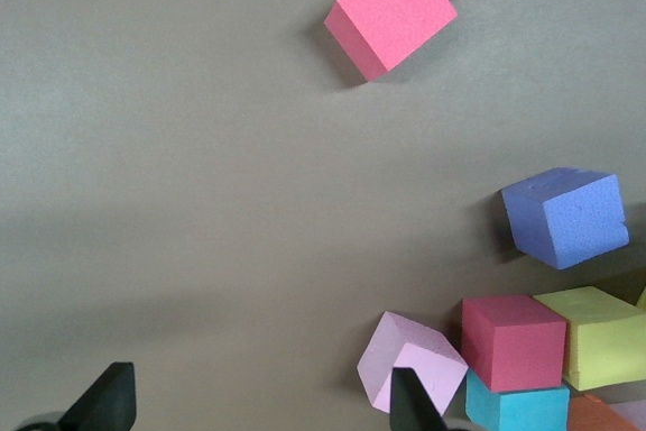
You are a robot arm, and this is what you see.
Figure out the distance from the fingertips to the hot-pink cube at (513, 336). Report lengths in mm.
266
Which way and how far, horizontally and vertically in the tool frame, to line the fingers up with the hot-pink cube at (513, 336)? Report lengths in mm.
189 to the right / 44 down
